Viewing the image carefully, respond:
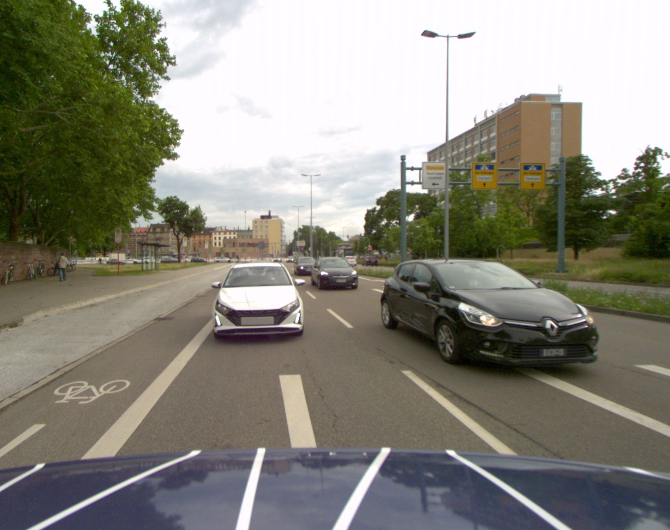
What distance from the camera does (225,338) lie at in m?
6.31

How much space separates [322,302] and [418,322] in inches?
291

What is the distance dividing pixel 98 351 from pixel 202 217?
5560 cm

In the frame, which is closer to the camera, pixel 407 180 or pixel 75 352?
pixel 75 352

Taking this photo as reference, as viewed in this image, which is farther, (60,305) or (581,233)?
(581,233)

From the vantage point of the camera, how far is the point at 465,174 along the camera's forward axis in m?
59.3

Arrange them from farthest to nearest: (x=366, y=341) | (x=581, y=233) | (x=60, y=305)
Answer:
(x=581, y=233)
(x=60, y=305)
(x=366, y=341)

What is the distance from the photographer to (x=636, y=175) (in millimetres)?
42191

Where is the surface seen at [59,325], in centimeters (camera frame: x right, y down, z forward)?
(-709, 156, 827)

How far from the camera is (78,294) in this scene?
43.4 ft

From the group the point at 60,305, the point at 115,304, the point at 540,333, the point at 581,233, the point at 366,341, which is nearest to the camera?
the point at 540,333

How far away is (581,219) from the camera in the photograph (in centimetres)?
4095

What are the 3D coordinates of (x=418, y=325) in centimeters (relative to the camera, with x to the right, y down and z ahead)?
(126, 98, 635)

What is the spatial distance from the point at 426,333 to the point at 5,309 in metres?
11.3

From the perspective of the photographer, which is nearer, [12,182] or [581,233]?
[12,182]

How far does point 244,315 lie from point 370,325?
3707 mm

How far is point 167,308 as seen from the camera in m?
12.0

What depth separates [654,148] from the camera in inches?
1641

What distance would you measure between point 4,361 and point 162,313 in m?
5.55

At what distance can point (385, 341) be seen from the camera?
7411 millimetres

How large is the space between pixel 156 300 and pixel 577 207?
134 ft

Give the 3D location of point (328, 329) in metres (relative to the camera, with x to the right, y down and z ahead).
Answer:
(-0.23, 1.48, 8.52)

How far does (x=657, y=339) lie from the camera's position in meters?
7.85
